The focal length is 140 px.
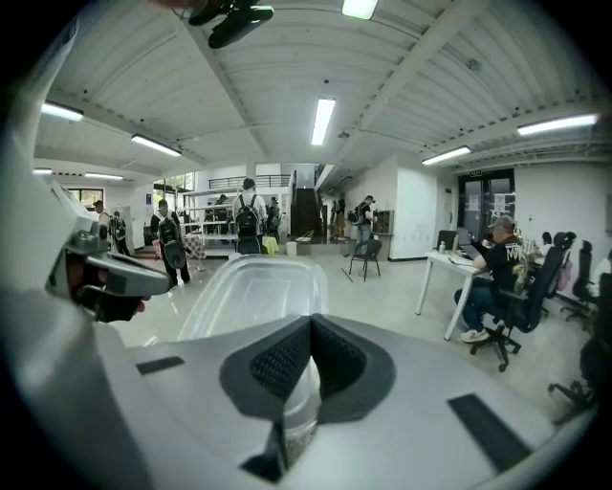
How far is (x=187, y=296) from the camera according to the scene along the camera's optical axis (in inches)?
68.28

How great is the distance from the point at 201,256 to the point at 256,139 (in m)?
2.711

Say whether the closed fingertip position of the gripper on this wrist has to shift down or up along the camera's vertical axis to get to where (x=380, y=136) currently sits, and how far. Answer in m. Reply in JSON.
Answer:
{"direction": "up", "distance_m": 2.208}

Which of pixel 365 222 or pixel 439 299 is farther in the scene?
pixel 365 222

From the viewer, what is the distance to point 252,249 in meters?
1.992

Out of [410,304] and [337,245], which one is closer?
[410,304]

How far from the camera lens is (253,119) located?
78.85 inches

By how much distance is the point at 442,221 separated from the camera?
10.884ft

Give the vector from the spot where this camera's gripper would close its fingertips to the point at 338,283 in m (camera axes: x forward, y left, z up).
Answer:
(2.264, -0.476, -0.636)

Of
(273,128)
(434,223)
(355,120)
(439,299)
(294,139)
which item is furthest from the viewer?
(434,223)

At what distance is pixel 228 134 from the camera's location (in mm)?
2335

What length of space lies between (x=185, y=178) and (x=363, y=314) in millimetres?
10828

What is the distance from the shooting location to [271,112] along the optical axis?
1.877 m

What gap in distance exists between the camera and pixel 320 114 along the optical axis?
4.896 ft

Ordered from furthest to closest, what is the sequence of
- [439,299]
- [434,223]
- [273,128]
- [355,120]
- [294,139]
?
[434,223] → [294,139] → [273,128] → [355,120] → [439,299]

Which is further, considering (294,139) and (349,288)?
(294,139)

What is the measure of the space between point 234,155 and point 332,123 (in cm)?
276.8

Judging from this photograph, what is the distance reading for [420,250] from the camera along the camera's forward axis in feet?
11.146

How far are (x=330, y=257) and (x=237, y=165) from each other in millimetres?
3746

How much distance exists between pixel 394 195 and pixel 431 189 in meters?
1.280

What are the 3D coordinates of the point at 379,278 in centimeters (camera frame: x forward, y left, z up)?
(251.9, -129.0, -65.5)

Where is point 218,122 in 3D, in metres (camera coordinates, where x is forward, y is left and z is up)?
(1.865, 1.639, 2.145)

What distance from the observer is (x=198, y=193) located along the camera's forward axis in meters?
3.238

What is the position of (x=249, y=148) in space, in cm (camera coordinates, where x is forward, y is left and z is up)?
(310.5, 154.9, 238.6)

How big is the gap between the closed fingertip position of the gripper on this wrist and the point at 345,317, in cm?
168.2

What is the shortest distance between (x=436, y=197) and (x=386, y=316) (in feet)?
12.534

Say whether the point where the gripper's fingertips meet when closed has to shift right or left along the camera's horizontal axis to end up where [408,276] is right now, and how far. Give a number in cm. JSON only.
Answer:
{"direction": "right", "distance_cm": 196.5}
